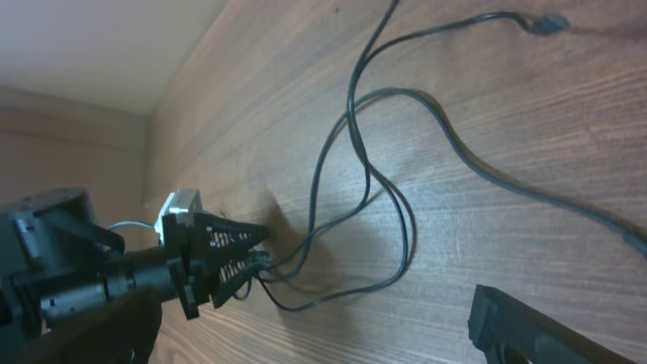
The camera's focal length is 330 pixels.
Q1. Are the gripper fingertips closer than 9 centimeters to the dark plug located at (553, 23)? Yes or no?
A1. no

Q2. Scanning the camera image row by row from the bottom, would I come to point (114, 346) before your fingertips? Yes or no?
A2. yes

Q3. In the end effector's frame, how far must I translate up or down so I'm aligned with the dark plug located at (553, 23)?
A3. up: 7.6 centimeters

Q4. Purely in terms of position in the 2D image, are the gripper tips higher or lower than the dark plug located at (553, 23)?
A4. lower

